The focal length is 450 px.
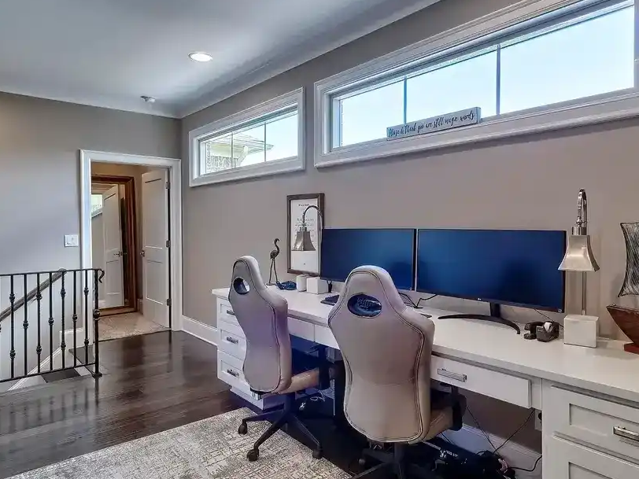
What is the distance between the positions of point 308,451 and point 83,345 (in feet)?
11.3

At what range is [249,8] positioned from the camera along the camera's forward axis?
2.81 metres

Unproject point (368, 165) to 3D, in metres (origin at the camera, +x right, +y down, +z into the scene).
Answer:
(0.33, -0.50, 3.00)

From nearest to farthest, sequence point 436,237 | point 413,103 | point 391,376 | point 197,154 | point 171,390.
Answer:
point 391,376
point 436,237
point 413,103
point 171,390
point 197,154

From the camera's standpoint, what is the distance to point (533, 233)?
6.37 ft

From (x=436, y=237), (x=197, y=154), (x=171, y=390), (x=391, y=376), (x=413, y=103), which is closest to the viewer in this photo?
(x=391, y=376)

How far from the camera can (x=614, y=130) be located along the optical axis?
186 cm

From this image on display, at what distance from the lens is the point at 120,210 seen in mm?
6977

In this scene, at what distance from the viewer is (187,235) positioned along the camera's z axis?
17.5ft

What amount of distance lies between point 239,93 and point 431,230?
278 cm

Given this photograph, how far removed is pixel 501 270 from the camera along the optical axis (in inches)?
80.3

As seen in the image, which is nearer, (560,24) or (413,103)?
(560,24)

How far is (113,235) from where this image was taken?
22.9 ft

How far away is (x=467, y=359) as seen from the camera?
1722mm

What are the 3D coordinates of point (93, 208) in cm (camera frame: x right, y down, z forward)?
(-341, -48, 693)

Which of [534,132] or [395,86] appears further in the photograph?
[395,86]

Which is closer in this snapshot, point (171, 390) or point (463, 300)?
point (463, 300)

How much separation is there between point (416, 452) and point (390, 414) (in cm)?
79

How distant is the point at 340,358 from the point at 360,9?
2.31m

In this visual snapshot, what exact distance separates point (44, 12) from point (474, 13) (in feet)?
8.51

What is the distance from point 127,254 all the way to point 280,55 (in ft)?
15.0

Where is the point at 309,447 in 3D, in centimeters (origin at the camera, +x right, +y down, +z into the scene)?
(-5, 122, 263)

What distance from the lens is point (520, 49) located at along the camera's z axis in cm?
226
